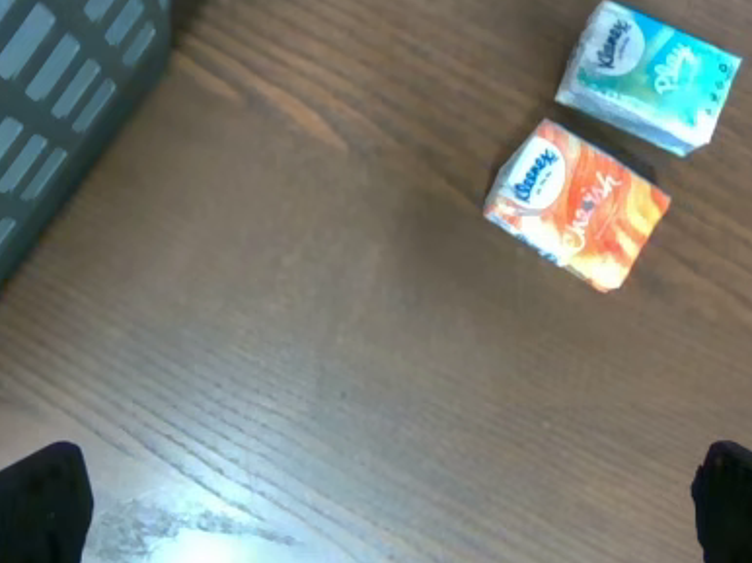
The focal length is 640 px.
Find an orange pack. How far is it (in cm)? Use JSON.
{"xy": [569, 199], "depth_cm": 29.8}
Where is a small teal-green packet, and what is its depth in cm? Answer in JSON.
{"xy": [647, 78], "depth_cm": 30.5}
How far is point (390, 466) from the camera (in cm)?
30.6
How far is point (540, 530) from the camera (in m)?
0.303
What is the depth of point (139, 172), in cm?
32.2
